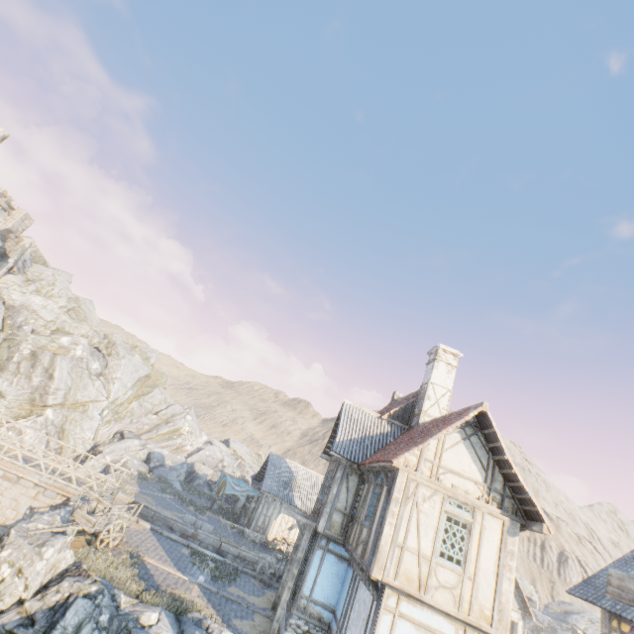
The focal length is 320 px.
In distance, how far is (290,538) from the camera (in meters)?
26.3

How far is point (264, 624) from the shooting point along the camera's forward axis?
13.1 meters

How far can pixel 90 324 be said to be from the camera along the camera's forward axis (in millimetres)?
40250

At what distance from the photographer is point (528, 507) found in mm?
10000

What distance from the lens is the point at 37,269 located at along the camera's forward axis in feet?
118

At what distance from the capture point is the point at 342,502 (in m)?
13.9

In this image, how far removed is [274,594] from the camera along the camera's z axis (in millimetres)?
16562

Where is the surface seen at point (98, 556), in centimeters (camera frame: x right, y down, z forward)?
(-829, 908, 1203)

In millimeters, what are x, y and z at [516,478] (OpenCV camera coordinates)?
(6381, 5177, 10133)

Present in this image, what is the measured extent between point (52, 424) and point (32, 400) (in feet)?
9.71

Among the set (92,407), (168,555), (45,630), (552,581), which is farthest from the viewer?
(552,581)

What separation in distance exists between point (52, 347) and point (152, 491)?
2046cm

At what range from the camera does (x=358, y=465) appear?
14.1m

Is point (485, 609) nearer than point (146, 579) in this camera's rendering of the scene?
Yes

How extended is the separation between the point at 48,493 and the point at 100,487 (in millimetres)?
3437

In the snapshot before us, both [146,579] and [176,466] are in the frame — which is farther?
[176,466]

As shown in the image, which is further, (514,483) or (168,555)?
(168,555)

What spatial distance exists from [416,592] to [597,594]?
31.8ft

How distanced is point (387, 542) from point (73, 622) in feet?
29.8

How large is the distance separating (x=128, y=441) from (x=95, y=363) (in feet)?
32.4

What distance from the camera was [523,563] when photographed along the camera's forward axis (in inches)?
2486

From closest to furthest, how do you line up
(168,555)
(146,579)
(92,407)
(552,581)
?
(146,579) → (168,555) → (92,407) → (552,581)

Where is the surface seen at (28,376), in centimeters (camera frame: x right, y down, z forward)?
(-2867, 595, 3147)
